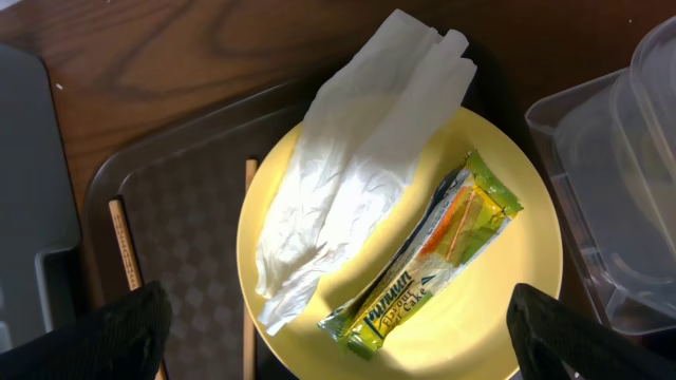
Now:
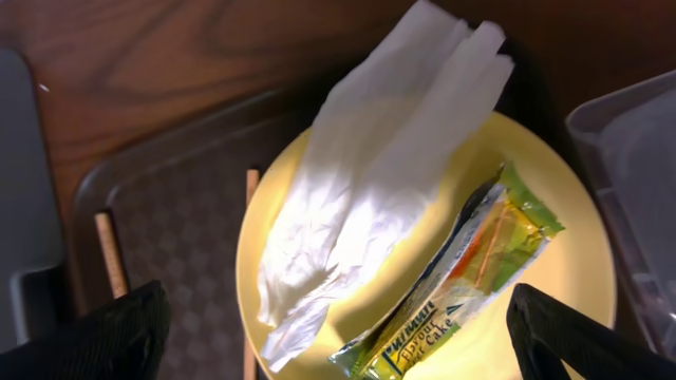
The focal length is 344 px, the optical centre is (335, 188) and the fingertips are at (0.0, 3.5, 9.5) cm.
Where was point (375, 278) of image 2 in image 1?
[359, 253]
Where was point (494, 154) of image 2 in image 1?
[462, 144]
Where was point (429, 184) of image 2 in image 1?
[405, 169]
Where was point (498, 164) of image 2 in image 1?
[466, 152]
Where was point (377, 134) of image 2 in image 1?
[360, 127]
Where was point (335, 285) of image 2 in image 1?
[324, 260]
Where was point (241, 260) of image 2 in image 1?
[241, 240]
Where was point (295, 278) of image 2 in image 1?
[288, 255]
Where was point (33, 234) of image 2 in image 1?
[53, 219]
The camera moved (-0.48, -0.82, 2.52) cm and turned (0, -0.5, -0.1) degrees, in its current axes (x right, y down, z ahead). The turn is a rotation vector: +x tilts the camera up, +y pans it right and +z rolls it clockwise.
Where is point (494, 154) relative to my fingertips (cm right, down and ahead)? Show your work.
Match in image 1: (462, 144)
Lens distortion: small
Corrected for the turn = (462, 144) rotated by (0, 0.5, 0.1) degrees = (465, 144)
Disparity in x = 465 - 494 = -29 px
Pixels from centre = 465 - 335 = 130 px
Depth = (focal length × move right - pixels from centre × move ahead) / disparity = (344 × (-0.48) - 130 × 2.52) / (-29) = (-165.12 - 327.6) / (-29) = -492.72 / (-29) = 17.0 cm
Right of the camera = (x - centre x) × depth / focal length = (494 - 335) × 17.0 / 344 = 7.9 cm
Down from the camera = (y - centre y) × depth / focal length = (154 - 188) × 17.0 / 344 = -1.7 cm
Offset = (right, down, depth) - fingertips = (7.9, -1.7, 17.0) - (0.0, 3.5, 9.5) = (7.9, -5.2, 7.5) cm
Between the fingers? no
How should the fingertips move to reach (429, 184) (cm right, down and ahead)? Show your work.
Match in image 1: (405, 169)
Lens distortion: small
Corrected for the turn = (405, 169) rotated by (0, 0.5, 0.1) degrees = (408, 169)
Disparity in x = 408 - 429 = -21 px
Pixels from centre = 408 - 335 = 73 px
Depth = (focal length × move right - pixels from centre × move ahead) / disparity = (344 × (-0.48) - 73 × 2.52) / (-21) = (-165.12 - 183.96) / (-21) = -349.08 / (-21) = 16.6 cm
Right of the camera = (x - centre x) × depth / focal length = (429 - 335) × 16.6 / 344 = 4.5 cm
Down from the camera = (y - centre y) × depth / focal length = (184 - 188) × 16.6 / 344 = -0.2 cm
Offset = (right, down, depth) - fingertips = (4.5, -0.2, 16.6) - (0.0, 3.5, 9.5) = (4.5, -3.7, 7.1) cm
Between the fingers? no
